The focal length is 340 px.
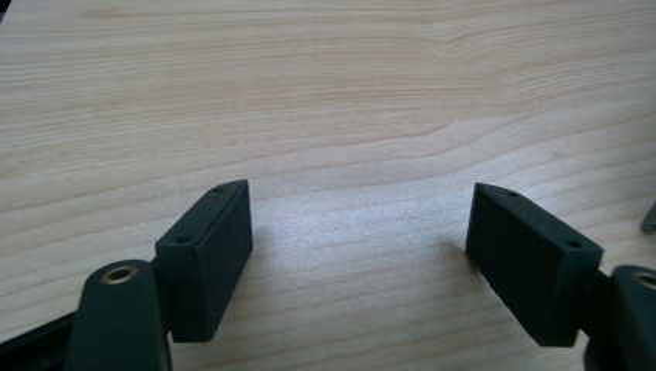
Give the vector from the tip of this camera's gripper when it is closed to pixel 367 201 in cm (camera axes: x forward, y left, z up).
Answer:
(0.2, -0.4, 0.2)

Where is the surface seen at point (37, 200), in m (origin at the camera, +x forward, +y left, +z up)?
(0.113, 0.099, -0.005)

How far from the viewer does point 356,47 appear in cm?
15.3

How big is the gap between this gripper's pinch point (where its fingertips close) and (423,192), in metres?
0.024

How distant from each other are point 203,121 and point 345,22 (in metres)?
0.084

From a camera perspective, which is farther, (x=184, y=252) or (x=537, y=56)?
(x=537, y=56)

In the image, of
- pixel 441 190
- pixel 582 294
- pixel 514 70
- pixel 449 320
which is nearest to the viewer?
pixel 582 294

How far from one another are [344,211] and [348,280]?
0.023 m

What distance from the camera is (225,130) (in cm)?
12.9

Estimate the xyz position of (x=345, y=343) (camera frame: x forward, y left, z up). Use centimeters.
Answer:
(9.3, -0.5, -4.4)

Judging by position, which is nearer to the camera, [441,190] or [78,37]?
[441,190]

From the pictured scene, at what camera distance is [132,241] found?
0.107 m

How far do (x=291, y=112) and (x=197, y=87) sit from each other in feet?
0.139

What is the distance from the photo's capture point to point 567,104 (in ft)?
0.455

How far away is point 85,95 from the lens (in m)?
0.137

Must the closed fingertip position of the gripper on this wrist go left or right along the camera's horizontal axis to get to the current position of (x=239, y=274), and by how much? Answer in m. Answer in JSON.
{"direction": "left", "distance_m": 0.033}

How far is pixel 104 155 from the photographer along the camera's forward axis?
0.123m

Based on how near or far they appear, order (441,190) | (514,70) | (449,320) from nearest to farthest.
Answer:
(449,320)
(441,190)
(514,70)

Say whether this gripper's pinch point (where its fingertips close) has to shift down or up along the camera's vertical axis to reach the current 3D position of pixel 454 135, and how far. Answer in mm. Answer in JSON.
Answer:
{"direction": "up", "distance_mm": 27}

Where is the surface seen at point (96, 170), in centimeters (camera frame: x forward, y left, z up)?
(11.9, 8.3, 0.5)

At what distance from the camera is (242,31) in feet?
0.516

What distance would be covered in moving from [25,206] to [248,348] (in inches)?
3.57

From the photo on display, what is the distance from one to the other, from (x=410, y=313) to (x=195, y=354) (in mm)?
61

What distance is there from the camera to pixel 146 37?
0.154 meters

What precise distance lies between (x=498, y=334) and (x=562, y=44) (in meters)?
0.141

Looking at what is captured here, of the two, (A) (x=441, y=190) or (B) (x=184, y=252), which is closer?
(B) (x=184, y=252)

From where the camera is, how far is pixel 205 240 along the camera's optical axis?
65mm
